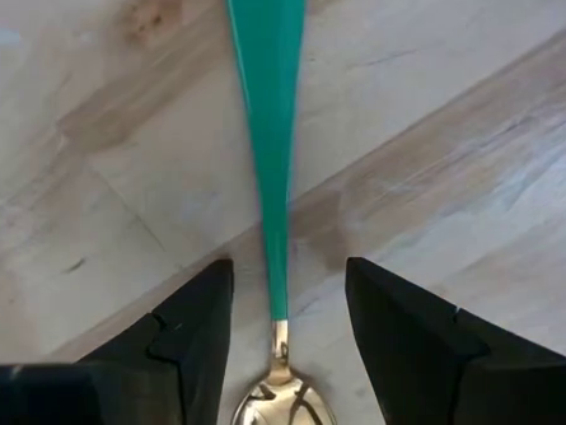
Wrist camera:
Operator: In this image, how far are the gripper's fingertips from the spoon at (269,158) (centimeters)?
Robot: The spoon at (269,158) is 3.1 centimeters away.
